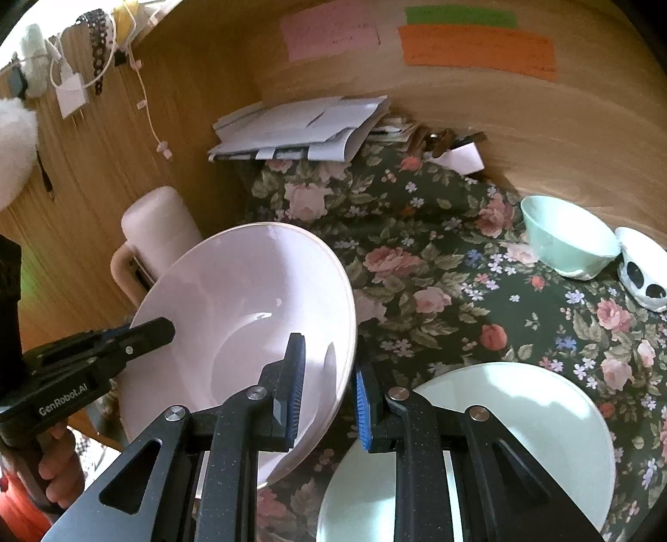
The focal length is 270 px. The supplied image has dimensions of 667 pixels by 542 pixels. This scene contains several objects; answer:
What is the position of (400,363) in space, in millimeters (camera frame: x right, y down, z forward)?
(53, 72, 194)

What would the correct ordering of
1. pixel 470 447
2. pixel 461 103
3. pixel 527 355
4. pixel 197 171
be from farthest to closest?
pixel 197 171 > pixel 461 103 > pixel 527 355 > pixel 470 447

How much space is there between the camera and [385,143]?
256mm

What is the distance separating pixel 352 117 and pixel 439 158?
0.107 m

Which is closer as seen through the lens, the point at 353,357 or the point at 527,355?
the point at 353,357

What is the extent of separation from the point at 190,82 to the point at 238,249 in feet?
1.011

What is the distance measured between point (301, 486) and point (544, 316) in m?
0.249

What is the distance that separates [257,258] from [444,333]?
0.163m

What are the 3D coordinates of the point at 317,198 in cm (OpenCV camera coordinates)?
(-1.8, -8.4, 30.1)

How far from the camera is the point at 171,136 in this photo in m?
0.274

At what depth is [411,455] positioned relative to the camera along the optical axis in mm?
52

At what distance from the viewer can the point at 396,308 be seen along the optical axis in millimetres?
241

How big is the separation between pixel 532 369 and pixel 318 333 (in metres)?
0.145

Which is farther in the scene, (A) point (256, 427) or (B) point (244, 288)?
(B) point (244, 288)

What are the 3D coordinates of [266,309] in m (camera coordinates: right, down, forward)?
(-0.044, 0.025, 0.172)

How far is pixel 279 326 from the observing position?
0.163m

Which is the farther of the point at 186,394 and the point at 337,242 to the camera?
the point at 337,242

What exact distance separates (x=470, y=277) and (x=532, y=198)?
16.0cm

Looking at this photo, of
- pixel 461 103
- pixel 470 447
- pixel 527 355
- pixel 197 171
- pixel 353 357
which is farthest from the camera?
pixel 197 171

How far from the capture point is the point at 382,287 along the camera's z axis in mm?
262

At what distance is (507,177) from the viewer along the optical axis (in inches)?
11.90

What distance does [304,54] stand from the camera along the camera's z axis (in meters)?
0.308

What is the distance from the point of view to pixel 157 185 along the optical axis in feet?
0.904
